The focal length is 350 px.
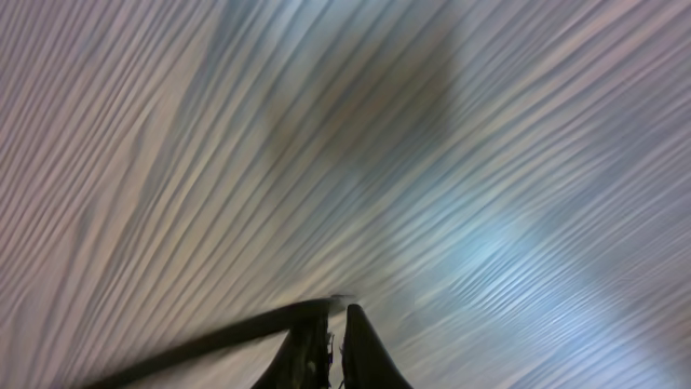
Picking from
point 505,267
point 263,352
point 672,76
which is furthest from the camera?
point 263,352

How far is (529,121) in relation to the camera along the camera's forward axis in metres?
0.17

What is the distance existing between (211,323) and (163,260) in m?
0.05

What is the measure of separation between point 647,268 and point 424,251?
13.1 centimetres

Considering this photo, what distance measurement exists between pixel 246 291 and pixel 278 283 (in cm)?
2.2

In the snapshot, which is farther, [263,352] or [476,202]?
[263,352]

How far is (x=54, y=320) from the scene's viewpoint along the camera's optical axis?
24.1 centimetres

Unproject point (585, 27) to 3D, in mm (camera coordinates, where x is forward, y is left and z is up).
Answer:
(157, -110, 75)

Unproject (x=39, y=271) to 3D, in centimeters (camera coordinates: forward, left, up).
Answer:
(22.5, 19.7, -5.1)

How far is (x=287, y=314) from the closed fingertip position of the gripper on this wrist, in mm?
146

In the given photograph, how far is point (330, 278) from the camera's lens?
217mm

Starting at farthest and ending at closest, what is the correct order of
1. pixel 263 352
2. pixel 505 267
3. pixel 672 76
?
pixel 263 352
pixel 505 267
pixel 672 76

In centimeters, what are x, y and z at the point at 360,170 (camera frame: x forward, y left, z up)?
(18.9, -0.9, 1.2)

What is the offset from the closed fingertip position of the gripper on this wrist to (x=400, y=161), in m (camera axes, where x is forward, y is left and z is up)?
(0.091, -0.031, 0.051)

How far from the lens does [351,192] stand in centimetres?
19.4

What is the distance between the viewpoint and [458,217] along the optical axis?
0.20m

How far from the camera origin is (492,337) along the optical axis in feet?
0.75

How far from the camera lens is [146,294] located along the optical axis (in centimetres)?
22.8

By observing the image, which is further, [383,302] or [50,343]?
[50,343]

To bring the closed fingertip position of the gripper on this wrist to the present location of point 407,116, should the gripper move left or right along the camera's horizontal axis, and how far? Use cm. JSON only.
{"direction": "right", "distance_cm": 3.3}

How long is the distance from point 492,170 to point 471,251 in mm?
50

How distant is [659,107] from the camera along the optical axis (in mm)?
169

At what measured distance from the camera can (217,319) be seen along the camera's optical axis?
0.767ft

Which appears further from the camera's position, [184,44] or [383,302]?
[383,302]

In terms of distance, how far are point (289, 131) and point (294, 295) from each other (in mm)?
106

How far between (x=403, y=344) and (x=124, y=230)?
7.53 inches

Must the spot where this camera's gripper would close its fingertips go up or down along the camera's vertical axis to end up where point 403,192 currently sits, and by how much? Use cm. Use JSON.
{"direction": "up", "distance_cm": 3.5}
